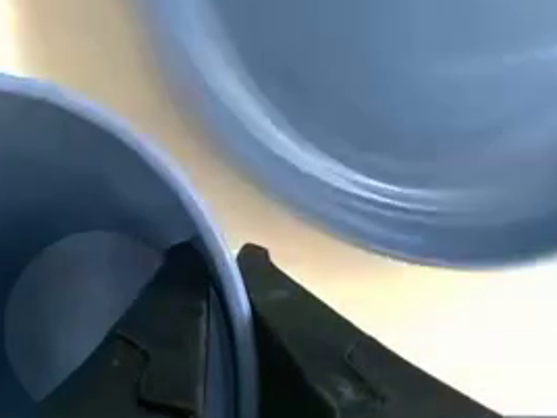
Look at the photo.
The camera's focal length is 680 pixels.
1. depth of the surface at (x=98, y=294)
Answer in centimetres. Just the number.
15.1
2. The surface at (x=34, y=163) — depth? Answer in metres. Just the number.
0.114
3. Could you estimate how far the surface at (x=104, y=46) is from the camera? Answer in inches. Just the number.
9.5
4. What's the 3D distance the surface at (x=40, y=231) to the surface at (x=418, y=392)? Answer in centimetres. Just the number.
9.8
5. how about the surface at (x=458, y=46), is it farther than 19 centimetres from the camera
Yes.
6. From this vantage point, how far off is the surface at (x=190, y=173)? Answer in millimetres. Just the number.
256
